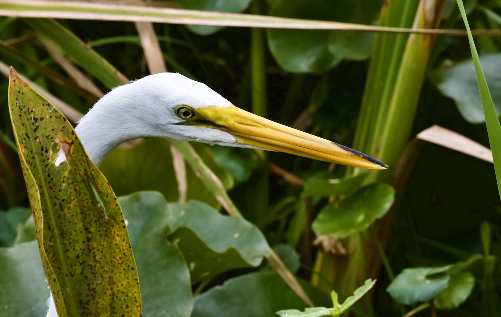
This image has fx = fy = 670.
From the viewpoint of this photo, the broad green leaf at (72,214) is 32.7 cm away.
